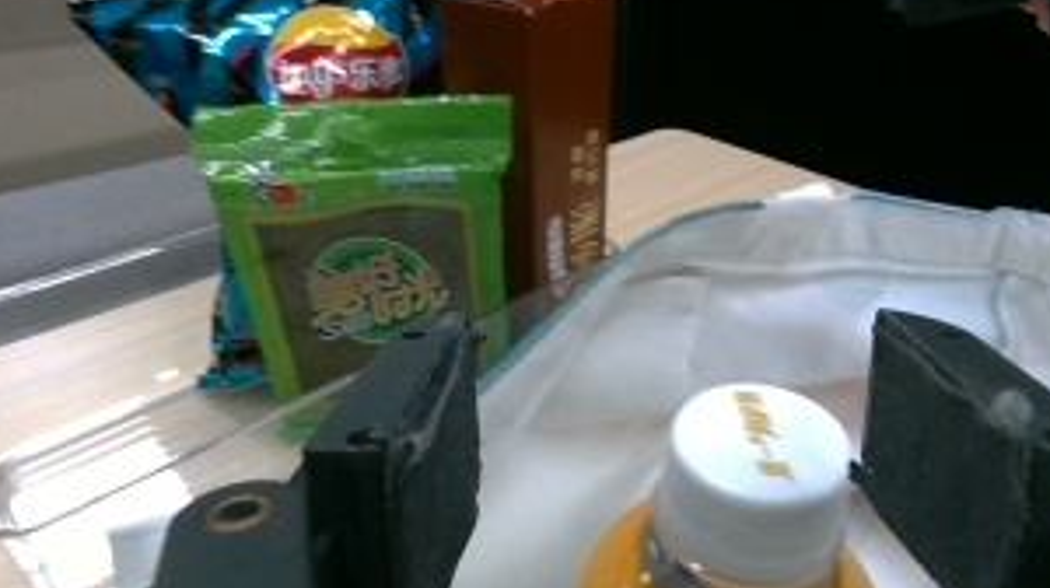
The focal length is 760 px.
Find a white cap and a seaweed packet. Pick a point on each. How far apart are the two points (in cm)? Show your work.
White cap: pixel (754, 484), depth ≈ 11.6 cm
Seaweed packet: pixel (358, 197), depth ≈ 28.7 cm
Gap in the image plane ≈ 13.7 cm
Depth gap = 28.7 − 11.6 = 17.1 cm
Distance = √(gap in the image plane² + depth gap²) = √(13.7² + 17.1²) = 21.9 cm
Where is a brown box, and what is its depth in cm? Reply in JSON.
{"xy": [526, 26], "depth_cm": 27.3}
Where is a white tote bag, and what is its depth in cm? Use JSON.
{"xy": [740, 299], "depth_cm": 28.0}
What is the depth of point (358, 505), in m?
0.071
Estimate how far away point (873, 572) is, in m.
0.300
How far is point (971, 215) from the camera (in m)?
0.282
